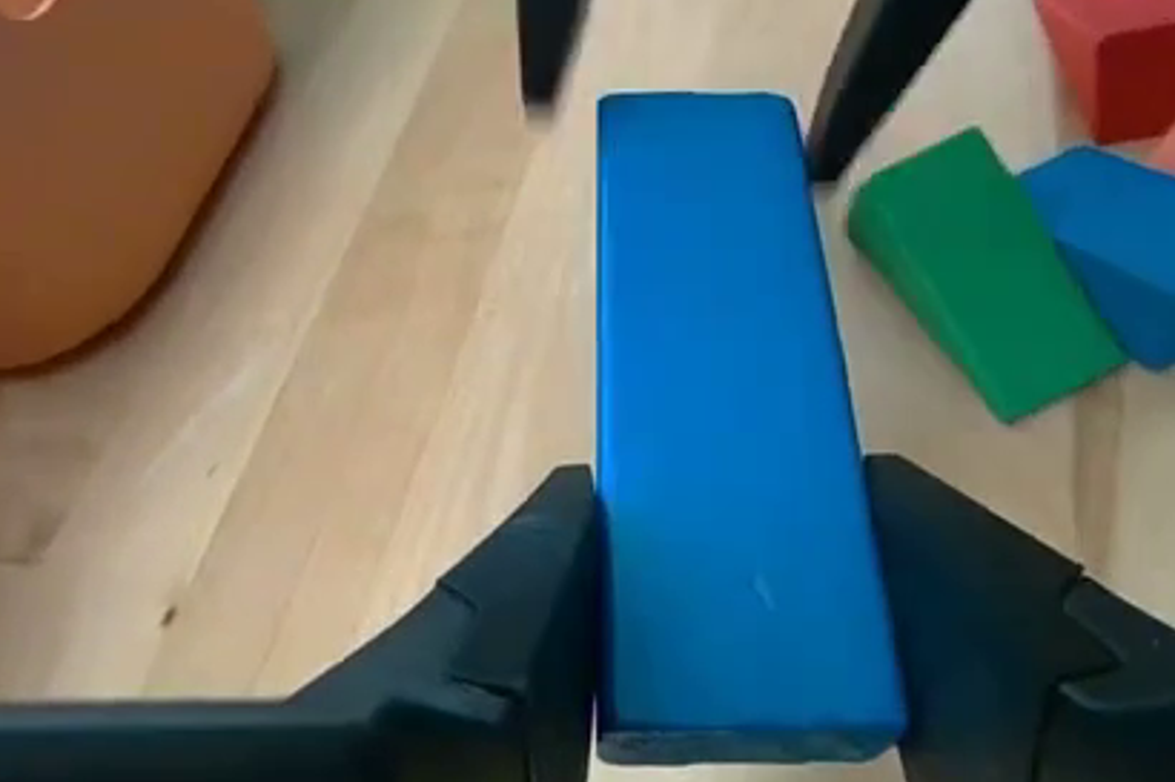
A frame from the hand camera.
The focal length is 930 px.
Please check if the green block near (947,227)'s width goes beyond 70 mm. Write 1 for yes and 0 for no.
0

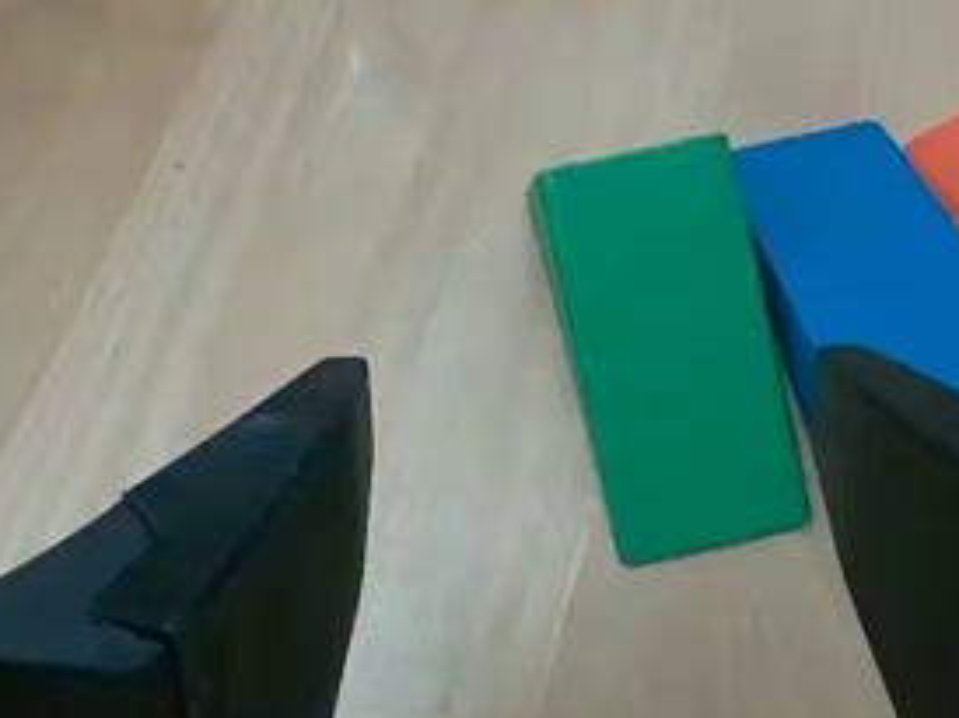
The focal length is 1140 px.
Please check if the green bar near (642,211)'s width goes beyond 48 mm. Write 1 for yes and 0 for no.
0

